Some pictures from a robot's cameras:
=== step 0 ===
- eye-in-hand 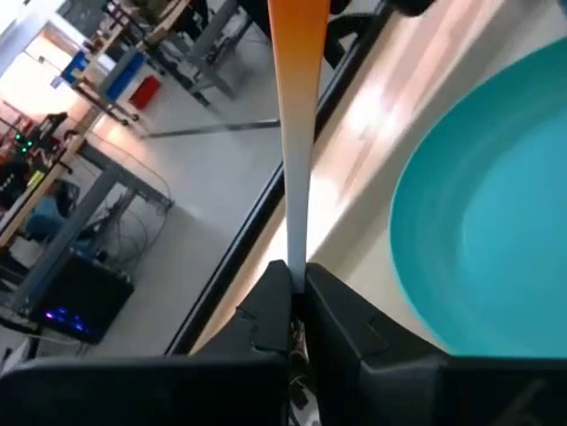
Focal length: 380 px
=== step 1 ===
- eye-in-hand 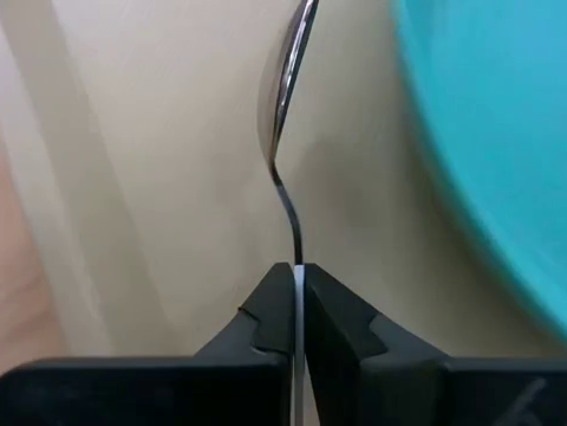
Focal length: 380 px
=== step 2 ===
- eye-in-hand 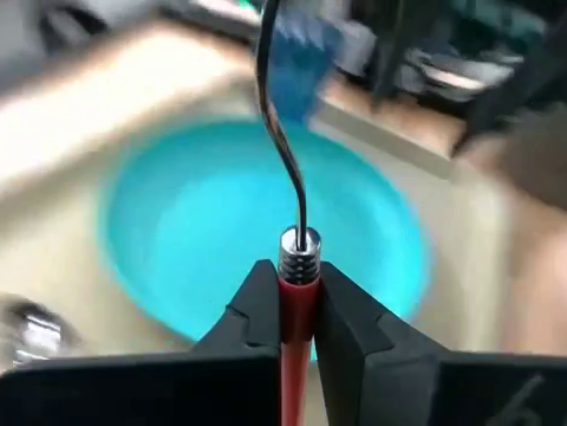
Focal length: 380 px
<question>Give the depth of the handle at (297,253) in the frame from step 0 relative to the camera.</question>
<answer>0.10 m.</answer>
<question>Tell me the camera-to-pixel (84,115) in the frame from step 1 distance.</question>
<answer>0.13 m.</answer>
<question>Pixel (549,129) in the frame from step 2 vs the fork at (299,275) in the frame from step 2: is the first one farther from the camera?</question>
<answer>Yes.</answer>
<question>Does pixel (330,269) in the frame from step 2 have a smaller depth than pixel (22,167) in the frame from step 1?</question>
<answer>Yes.</answer>
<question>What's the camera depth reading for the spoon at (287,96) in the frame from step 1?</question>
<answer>0.14 m.</answer>
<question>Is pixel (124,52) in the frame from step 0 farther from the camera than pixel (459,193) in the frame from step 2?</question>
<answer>Yes.</answer>
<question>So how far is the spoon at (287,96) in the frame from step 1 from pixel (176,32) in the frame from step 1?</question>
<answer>0.05 m.</answer>
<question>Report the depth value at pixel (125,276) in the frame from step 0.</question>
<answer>2.87 m.</answer>
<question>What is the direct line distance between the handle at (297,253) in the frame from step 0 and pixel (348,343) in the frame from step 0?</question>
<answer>0.03 m.</answer>
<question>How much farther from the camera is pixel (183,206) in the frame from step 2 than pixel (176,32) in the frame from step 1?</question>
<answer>0.18 m.</answer>
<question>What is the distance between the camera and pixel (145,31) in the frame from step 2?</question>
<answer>0.60 m.</answer>
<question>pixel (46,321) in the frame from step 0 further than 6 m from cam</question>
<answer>No.</answer>
